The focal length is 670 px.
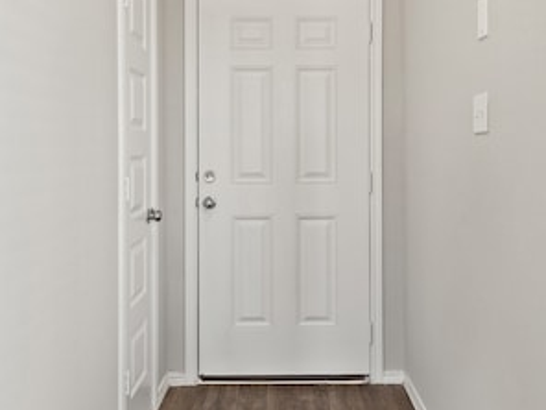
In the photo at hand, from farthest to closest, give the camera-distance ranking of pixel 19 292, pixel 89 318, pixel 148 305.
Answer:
pixel 148 305
pixel 89 318
pixel 19 292

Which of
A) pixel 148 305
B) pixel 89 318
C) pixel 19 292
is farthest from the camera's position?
pixel 148 305

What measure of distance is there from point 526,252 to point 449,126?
2.84 ft

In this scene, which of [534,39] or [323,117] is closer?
[534,39]

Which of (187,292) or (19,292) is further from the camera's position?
(187,292)

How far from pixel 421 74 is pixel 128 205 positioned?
137 cm

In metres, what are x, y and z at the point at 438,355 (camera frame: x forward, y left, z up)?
(2.62, -0.64, -0.58)

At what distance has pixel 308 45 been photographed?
332 cm

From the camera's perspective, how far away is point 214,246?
3.39m

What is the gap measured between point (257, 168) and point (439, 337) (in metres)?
1.26

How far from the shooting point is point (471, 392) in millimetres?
2140

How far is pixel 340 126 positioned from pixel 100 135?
1.49 metres

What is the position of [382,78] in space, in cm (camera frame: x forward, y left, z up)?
(331, -55, 63)

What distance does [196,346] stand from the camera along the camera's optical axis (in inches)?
134

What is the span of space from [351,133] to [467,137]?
1.21 meters

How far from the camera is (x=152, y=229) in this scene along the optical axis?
305cm

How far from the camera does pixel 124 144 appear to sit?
94.7 inches

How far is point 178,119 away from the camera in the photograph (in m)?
3.35

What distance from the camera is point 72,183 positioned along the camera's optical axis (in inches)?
73.8

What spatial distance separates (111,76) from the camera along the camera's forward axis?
2.29 m

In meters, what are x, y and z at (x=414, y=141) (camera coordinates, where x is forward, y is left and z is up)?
(3.07, -0.65, 0.30)

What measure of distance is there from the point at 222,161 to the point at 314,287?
0.78 metres

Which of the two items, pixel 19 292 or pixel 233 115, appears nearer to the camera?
pixel 19 292
